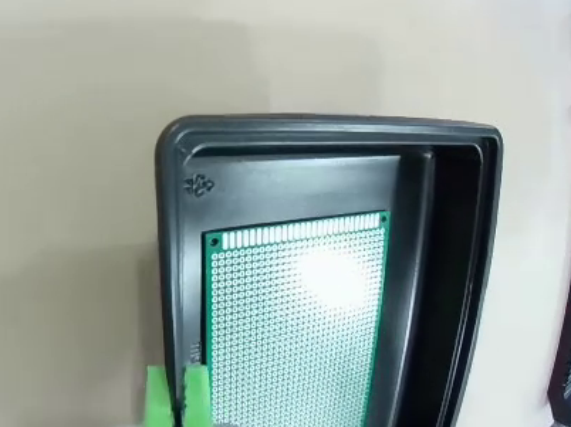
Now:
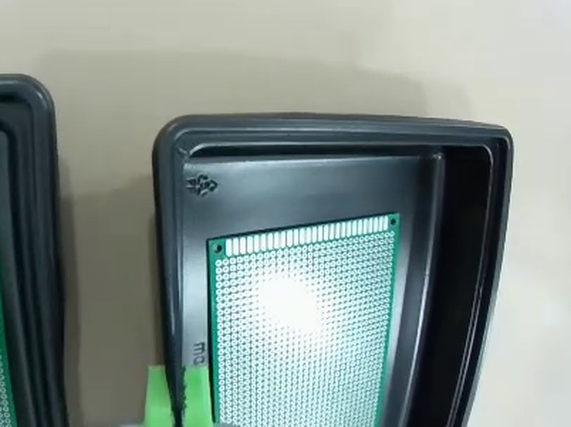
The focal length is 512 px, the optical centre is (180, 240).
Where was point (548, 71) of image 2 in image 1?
[183, 67]
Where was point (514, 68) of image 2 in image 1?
[112, 82]
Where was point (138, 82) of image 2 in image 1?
out of view
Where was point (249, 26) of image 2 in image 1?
out of view
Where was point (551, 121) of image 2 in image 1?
hidden
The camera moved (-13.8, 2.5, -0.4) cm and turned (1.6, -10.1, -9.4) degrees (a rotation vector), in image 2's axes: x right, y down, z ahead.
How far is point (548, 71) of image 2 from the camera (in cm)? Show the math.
In image 1: (183, 67)
Lens distortion: too large to triangulate
Depth by eye ≈ 20.0 cm
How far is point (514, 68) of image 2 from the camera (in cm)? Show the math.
In image 1: (112, 82)
Lens distortion: too large to triangulate
Depth by eye ≈ 19.3 cm
